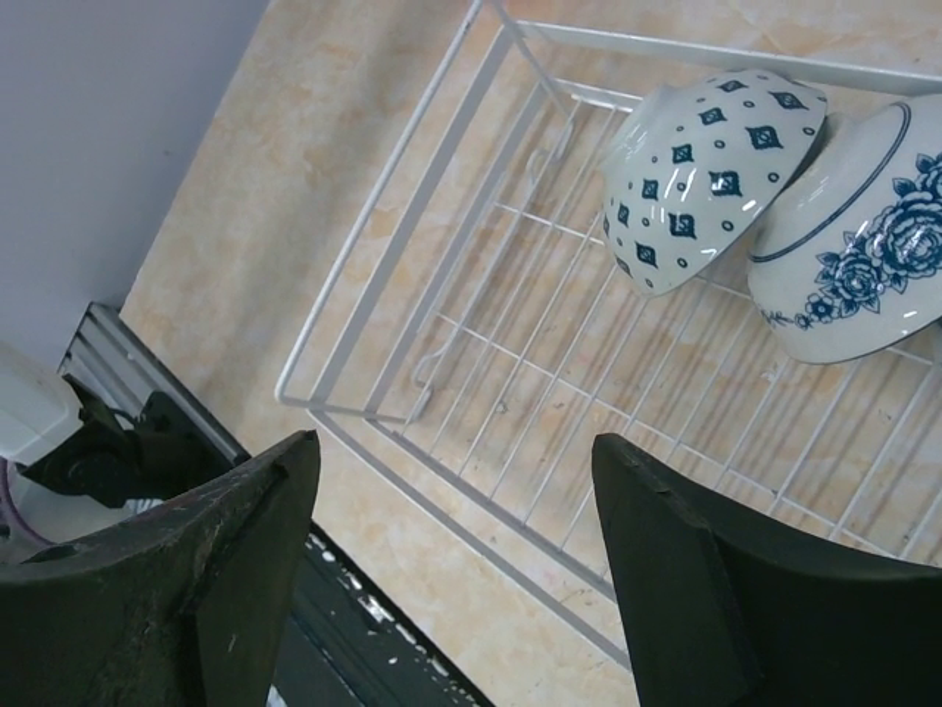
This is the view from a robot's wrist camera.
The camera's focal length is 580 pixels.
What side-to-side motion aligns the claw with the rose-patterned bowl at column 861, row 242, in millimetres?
right 139
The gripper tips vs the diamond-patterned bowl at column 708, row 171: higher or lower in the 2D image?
lower
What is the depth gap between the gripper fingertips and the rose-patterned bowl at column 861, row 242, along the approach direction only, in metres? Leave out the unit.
0.076
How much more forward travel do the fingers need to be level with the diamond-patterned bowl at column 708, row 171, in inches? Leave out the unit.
4.8
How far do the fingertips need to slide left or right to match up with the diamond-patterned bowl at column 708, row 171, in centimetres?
right 9.8
